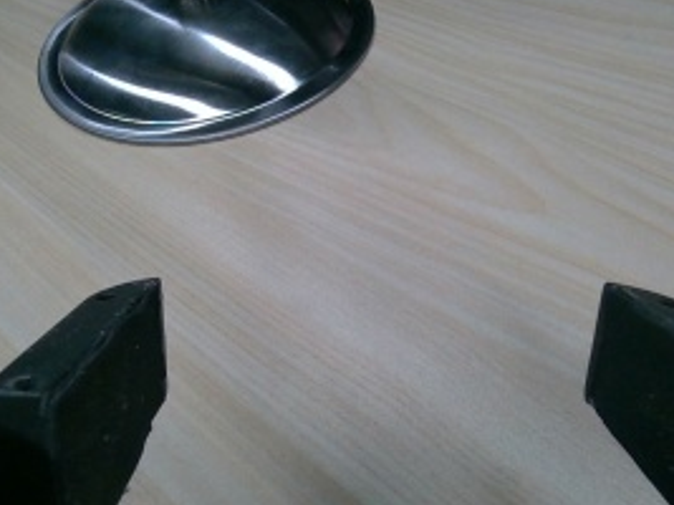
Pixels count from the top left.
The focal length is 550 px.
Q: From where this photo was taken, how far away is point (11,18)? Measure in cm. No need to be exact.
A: 27 centimetres.
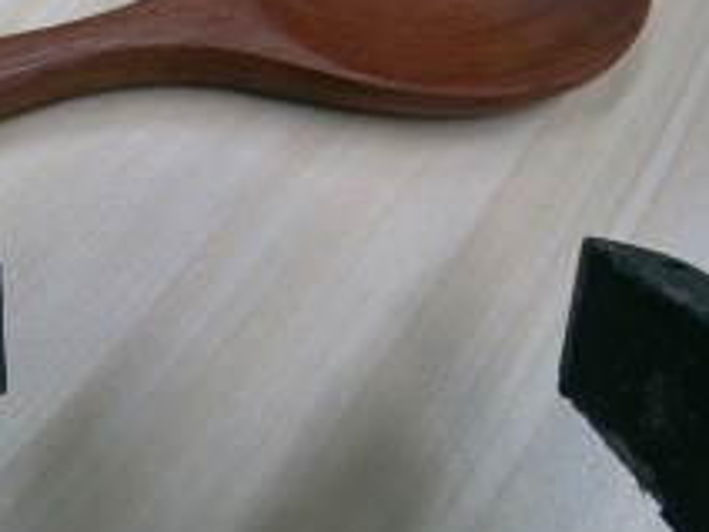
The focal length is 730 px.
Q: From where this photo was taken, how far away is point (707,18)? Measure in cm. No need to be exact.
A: 19 centimetres.
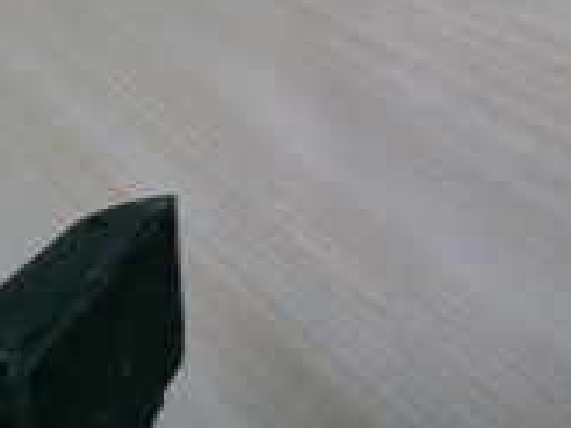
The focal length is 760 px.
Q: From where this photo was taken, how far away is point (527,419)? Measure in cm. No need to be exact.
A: 12 centimetres.
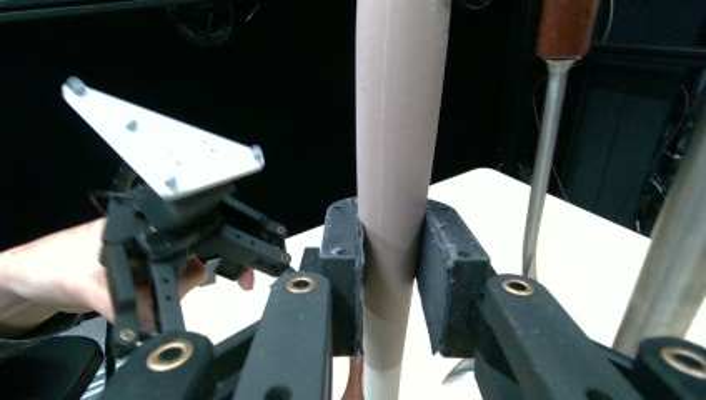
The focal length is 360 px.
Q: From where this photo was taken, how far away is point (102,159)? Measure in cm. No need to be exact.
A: 89 centimetres.
